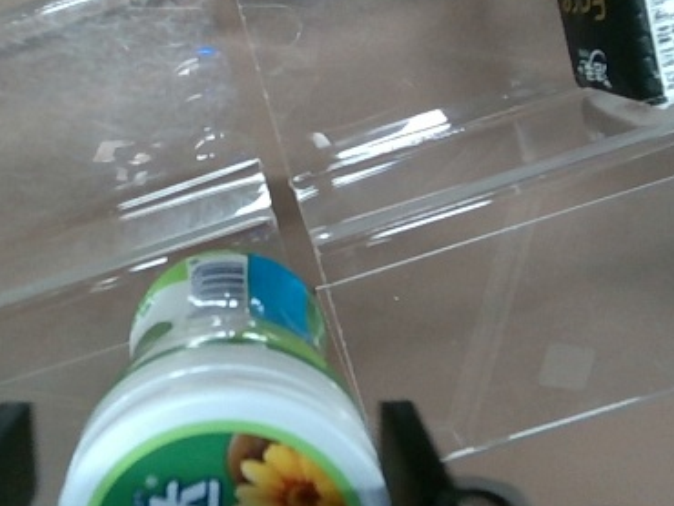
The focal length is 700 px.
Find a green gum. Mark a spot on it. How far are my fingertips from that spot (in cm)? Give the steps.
Where the fingertips would meet: pixel (211, 418), depth ≈ 15.5 cm
Green gum: pixel (221, 490), depth ≈ 10.8 cm
Forward = object depth - fingertip depth = 10.8 - 15.5 = -4.7 cm
Right of the fingertips ≈ 0.4 cm
Down from the fingertips ≈ -0.5 cm
Total distance = √(forward² + right² + down²) = √((-4.7)² + 0.4² + (-0.5)²) = 4.7 cm
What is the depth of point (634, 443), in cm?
36.9
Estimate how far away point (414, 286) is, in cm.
34.9
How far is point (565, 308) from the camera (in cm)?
35.4
